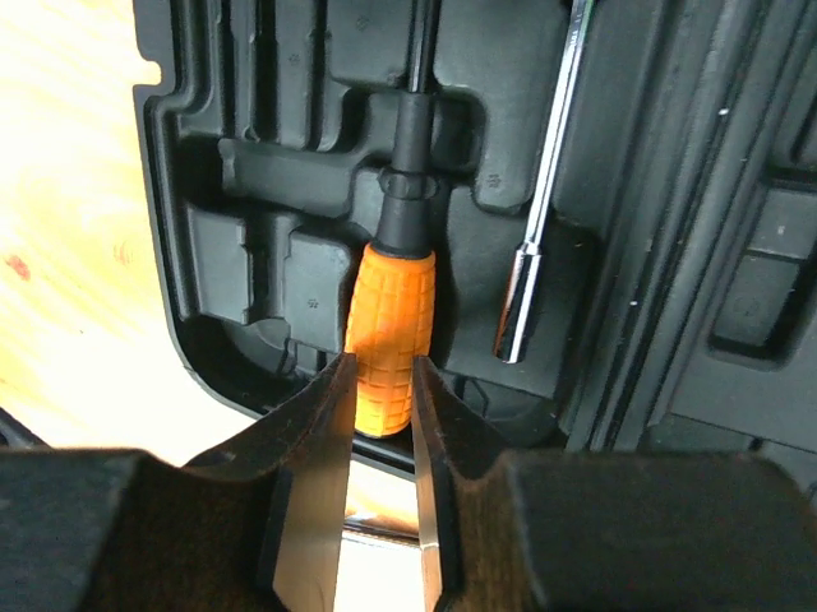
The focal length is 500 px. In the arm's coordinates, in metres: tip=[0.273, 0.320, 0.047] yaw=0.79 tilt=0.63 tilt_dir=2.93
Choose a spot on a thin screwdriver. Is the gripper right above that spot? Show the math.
Thin screwdriver: at (515, 319)
Where the gripper would land: (383, 367)
Offset right in the picture ≈ 0.036 m
Offset up in the picture ≈ 0.018 m
Picture right, in the arm's axes = (cos(yaw), sin(yaw)) = (cos(0.79), sin(0.79)) = (0.704, 0.710)
Picture up, in the arm's axes = (-sin(yaw), cos(yaw)) = (-0.710, 0.704)
Move = offset right × picture right + offset up × picture up = 0.036 × (0.704, 0.710) + 0.018 × (-0.710, 0.704) = (0.013, 0.038) m
Goal = tip + move = (0.273, 0.320) + (0.013, 0.038) = (0.286, 0.358) m
Length of the move = √(0.013² + 0.038²) = 0.040 m
Lined up (within 0.02 m)? 0.040 ≥ 0.02, so no
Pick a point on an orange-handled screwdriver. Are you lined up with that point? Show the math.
Orange-handled screwdriver: at (392, 298)
Where the gripper would land: (383, 367)
Offset right in the picture ≈ 0.004 m
Offset up in the picture ≈ 0.022 m
Picture right, in the arm's axes = (cos(yaw), sin(yaw)) = (cos(0.79), sin(0.79)) = (0.704, 0.710)
Picture up, in the arm's axes = (-sin(yaw), cos(yaw)) = (-0.710, 0.704)
Move = offset right × picture right + offset up × picture up = 0.004 × (0.704, 0.710) + 0.022 × (-0.710, 0.704) = (-0.013, 0.018) m
Goal = tip + move = (0.273, 0.320) + (-0.013, 0.018) = (0.260, 0.338) m
Length of the move = √((-0.013)² + 0.018²) = 0.022 m
Lined up (within 0.02 m)? 0.022 ≥ 0.02, so no
